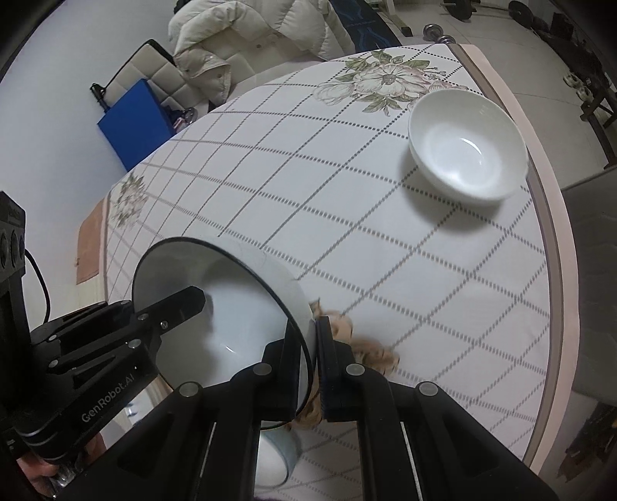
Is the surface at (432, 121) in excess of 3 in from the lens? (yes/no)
yes
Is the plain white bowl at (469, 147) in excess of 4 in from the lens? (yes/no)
yes
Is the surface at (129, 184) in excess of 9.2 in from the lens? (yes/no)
yes
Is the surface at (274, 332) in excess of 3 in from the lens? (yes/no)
yes
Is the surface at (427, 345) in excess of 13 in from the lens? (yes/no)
no
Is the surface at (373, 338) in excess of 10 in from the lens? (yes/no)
no
